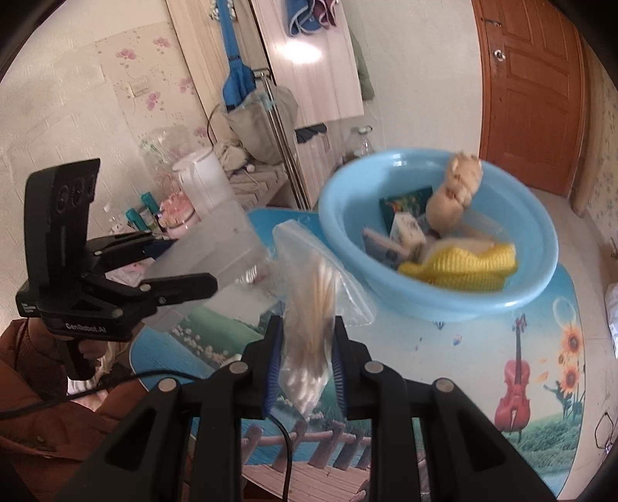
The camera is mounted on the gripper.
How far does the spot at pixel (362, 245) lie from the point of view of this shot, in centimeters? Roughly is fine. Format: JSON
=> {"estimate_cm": 25}
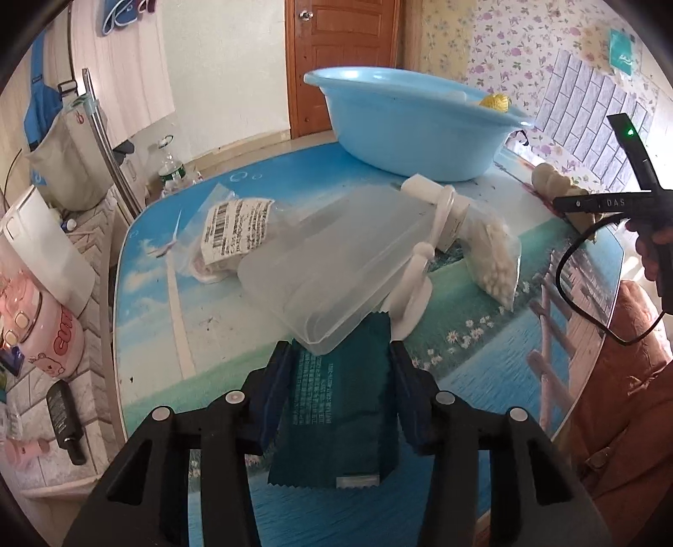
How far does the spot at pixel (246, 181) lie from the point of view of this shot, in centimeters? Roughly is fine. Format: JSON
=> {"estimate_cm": 24}
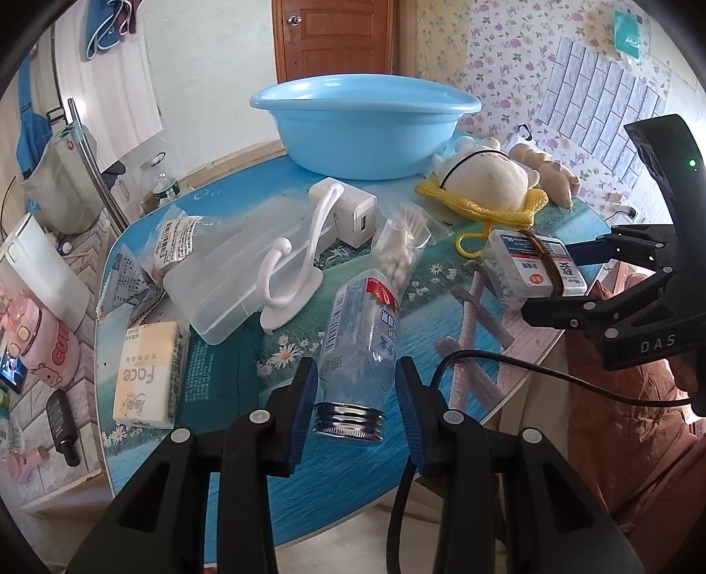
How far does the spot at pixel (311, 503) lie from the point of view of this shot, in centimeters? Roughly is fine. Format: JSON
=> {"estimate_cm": 10}
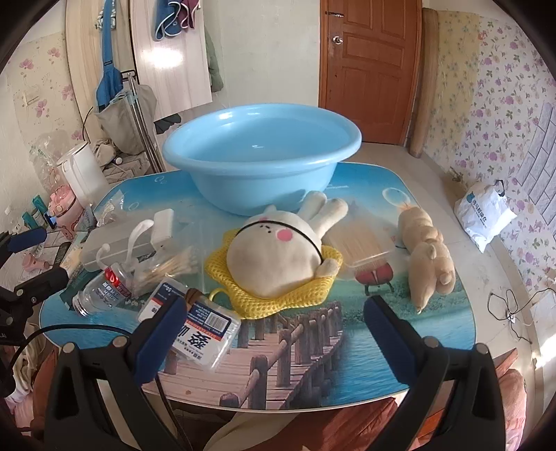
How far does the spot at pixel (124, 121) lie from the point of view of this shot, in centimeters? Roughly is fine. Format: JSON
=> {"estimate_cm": 60}
